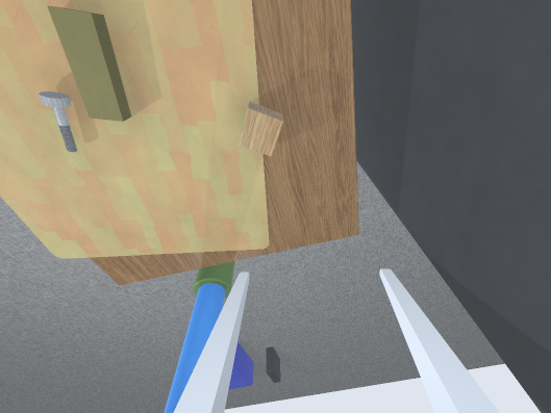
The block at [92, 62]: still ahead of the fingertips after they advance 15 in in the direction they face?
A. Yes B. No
B
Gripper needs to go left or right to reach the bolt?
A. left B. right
A
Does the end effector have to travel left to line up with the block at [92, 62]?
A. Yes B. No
A
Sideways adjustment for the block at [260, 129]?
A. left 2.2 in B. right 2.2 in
A
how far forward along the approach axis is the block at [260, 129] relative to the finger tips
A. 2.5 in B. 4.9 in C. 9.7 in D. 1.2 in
C
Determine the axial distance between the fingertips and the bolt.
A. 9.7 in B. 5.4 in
A
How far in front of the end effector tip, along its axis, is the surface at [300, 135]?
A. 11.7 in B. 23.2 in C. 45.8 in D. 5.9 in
A
